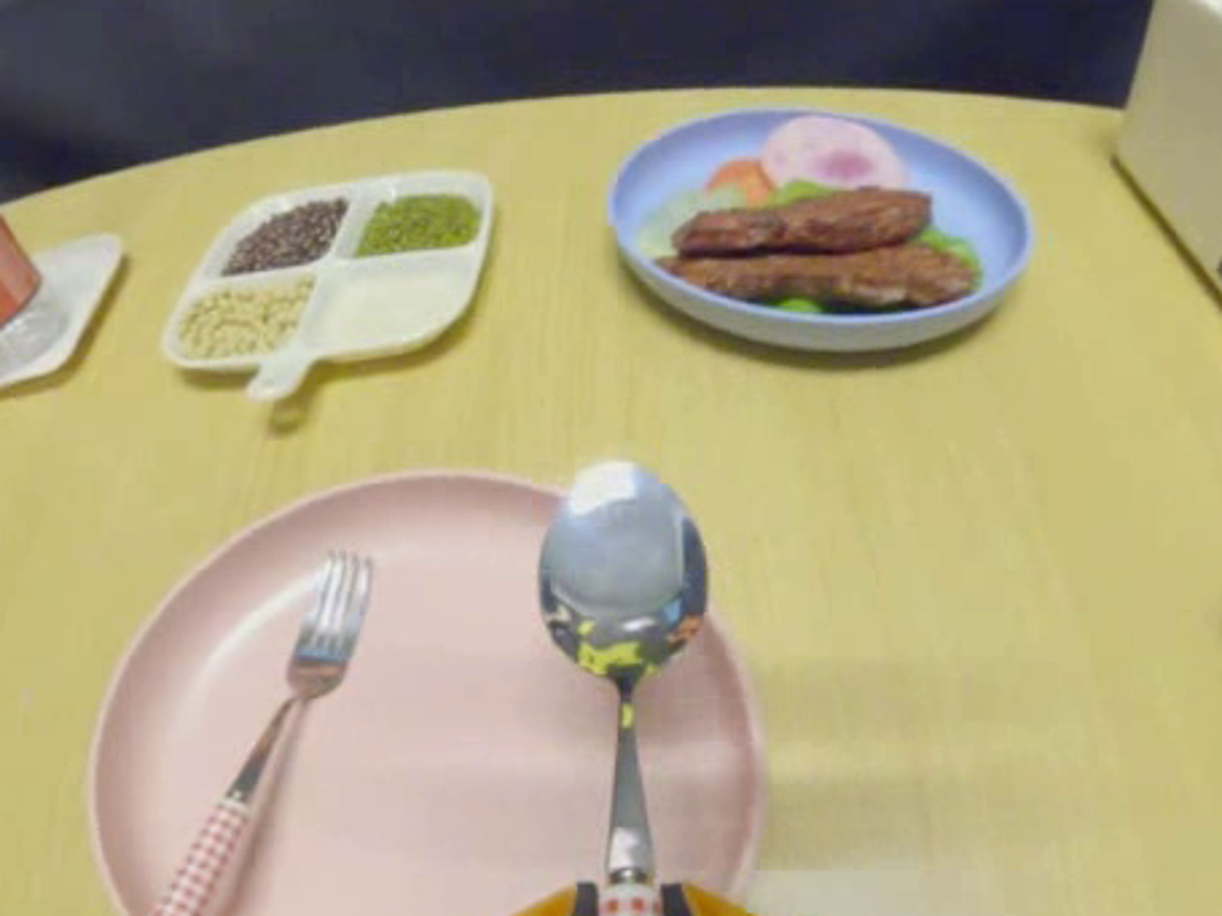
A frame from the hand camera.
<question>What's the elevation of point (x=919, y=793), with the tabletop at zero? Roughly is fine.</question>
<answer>about 0 cm</answer>
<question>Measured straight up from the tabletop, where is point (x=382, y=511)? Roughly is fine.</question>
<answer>about 2 cm</answer>
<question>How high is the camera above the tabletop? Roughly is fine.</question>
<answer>about 26 cm</answer>
